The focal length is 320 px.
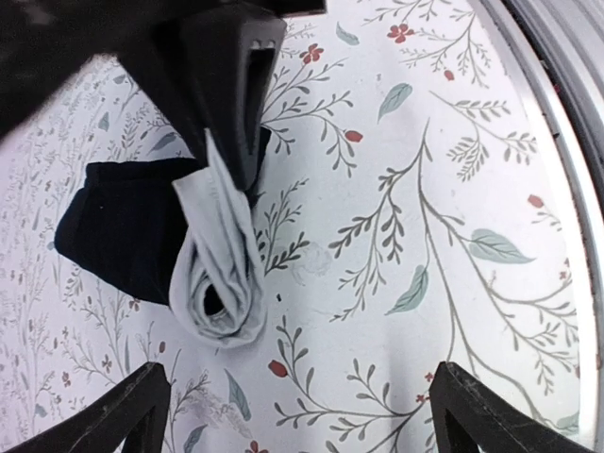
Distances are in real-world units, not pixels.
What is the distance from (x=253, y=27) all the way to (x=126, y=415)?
0.401 ft

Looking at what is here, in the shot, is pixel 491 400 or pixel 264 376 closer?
pixel 491 400

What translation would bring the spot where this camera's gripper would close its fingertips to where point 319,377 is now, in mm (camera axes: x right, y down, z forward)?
(10, 26, 53)

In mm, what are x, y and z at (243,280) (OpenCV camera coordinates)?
(-26, 28, 149)

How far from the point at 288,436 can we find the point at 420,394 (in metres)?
0.072

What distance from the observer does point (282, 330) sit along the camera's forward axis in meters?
0.161

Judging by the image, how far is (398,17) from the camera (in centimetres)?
18.6

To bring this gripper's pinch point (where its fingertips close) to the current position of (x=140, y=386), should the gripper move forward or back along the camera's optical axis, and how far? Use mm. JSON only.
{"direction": "back", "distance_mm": 18}

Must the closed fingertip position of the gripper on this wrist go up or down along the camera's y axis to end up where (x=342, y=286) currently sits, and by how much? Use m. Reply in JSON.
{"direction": "up", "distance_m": 0.020}

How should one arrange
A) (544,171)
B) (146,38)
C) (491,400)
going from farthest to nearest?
1. (544,171)
2. (146,38)
3. (491,400)

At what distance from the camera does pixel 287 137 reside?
19.2 centimetres

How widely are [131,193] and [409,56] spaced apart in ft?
0.669

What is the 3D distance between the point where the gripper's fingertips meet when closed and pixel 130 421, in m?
0.053

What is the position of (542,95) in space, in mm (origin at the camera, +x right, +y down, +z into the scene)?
(138, -72, 138)

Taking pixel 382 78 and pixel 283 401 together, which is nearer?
pixel 283 401

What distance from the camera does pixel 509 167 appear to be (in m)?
0.137

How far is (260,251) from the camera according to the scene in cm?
17.8

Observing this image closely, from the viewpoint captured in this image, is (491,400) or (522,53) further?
(522,53)

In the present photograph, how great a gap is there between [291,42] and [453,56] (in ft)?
0.383

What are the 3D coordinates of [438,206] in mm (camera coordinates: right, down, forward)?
(68, -8, 147)

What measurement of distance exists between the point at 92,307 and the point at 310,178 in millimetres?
209

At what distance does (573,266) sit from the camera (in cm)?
11.3

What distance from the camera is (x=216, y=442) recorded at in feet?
0.512

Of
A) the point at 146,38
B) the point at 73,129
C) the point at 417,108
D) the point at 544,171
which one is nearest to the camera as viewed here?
the point at 146,38

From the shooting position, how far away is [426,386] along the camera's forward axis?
0.127 meters

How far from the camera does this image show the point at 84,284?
23.6 centimetres

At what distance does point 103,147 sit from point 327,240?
0.254m
